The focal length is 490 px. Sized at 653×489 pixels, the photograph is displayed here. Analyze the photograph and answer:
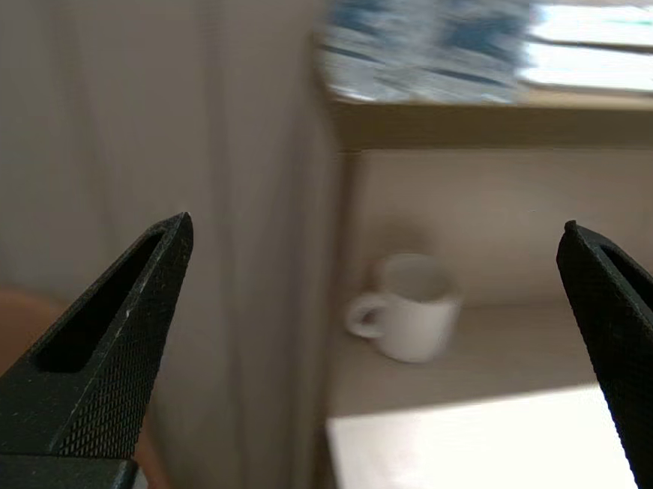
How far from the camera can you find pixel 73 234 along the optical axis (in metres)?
0.494

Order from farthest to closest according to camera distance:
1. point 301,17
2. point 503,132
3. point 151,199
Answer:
point 151,199
point 301,17
point 503,132

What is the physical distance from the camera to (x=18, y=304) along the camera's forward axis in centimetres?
49.3

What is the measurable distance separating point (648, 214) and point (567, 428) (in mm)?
279

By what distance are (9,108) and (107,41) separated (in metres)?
0.108

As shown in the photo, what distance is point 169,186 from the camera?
0.482m

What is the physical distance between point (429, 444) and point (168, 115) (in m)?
0.394

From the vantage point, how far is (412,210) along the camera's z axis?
529 mm

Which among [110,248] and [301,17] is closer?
[301,17]

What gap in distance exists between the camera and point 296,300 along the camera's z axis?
0.568 m

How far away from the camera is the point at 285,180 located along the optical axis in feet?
1.571

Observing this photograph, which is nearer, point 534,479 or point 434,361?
point 534,479

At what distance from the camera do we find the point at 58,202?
472 mm

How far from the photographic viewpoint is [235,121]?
1.461ft

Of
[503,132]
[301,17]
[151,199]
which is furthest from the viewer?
[151,199]

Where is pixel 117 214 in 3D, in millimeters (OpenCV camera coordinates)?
(-212, -30, 494)

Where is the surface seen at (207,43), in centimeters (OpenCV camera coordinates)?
(-9.9, -16.6, 40.3)

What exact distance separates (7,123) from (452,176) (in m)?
0.417

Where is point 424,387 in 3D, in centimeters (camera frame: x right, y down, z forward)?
(10.6, 15.5, 51.8)

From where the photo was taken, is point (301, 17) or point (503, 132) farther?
point (301, 17)

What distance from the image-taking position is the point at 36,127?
430 millimetres

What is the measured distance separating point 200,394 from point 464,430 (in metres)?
0.345

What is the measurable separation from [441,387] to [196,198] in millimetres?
325
